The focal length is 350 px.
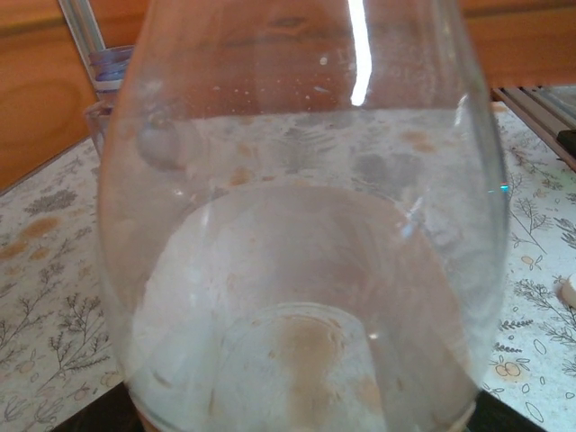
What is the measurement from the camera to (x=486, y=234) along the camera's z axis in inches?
11.16

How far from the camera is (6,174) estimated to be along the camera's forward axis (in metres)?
0.535

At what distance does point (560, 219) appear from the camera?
1.022 ft

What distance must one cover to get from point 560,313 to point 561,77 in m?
0.540

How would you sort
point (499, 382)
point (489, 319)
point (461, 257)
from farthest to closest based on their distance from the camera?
point (461, 257) > point (489, 319) > point (499, 382)

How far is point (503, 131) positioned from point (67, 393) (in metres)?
0.546

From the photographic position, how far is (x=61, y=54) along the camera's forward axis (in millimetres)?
625

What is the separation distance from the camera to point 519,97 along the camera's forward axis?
559mm

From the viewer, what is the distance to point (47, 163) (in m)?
0.569

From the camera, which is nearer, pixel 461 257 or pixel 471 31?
pixel 461 257

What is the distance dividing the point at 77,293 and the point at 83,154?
352 mm

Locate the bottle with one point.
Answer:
(306, 269)

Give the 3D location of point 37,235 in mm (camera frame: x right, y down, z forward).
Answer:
(-276, 22, 381)

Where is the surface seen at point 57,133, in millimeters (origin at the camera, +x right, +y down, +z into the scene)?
(-414, -147, 622)

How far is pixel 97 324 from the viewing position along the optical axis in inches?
10.55

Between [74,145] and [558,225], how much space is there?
0.702 m

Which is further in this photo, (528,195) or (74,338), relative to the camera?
(528,195)

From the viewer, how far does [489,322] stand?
23.0 centimetres
